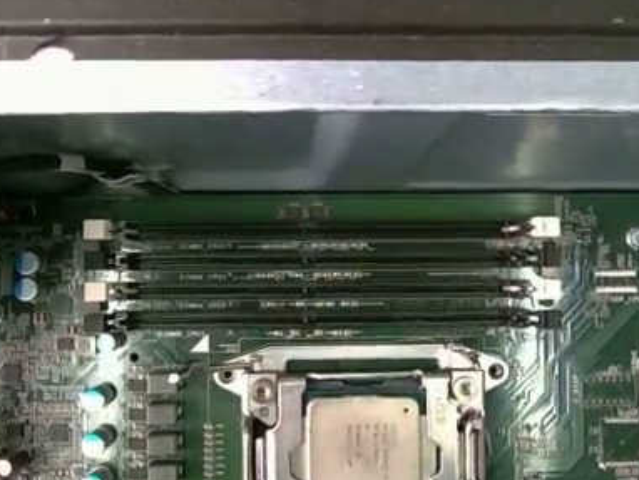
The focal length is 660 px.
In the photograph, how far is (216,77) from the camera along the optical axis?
0.276 ft

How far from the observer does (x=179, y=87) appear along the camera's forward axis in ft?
0.28

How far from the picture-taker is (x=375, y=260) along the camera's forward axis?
23.2cm

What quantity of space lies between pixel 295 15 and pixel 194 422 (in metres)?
0.17

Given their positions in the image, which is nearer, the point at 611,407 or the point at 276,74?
the point at 276,74

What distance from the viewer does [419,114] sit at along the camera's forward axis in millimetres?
89

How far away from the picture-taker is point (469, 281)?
232 mm

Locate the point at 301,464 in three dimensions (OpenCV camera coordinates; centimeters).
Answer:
(-0.6, 7.6, 22.2)

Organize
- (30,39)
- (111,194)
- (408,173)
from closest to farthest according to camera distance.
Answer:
(30,39) → (408,173) → (111,194)

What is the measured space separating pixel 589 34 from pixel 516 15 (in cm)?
1.0

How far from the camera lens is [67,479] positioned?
0.22 meters

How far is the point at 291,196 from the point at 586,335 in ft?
0.38

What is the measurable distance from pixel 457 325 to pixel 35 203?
0.504 feet

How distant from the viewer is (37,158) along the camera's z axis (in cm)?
17.6

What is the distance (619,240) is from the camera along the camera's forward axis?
9.43 inches

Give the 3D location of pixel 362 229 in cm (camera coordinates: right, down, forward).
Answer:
(1.5, -0.3, 23.2)

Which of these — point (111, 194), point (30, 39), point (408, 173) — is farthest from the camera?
point (111, 194)

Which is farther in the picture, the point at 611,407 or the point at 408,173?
the point at 611,407

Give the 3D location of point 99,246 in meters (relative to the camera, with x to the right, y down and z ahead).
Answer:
(-0.073, 0.002, 0.217)

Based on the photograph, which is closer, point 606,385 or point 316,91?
point 316,91

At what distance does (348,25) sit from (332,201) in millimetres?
149

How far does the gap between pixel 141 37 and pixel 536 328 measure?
19.0 centimetres

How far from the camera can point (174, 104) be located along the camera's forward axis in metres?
0.08
